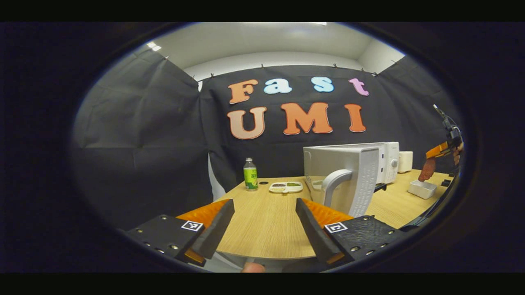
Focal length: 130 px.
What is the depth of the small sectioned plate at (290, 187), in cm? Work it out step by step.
Actual span ≈ 17.5 cm
Edges: (268, 188), (302, 186)
Apparent span = √((302 − 268)² + (188 − 186)²) = 34 px
Distance from the camera = focal length × actual span ÷ apparent span = 130 × 17.5 ÷ 34 = 66.9 cm
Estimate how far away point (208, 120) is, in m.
1.160
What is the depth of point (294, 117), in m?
1.006
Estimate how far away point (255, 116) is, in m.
1.063
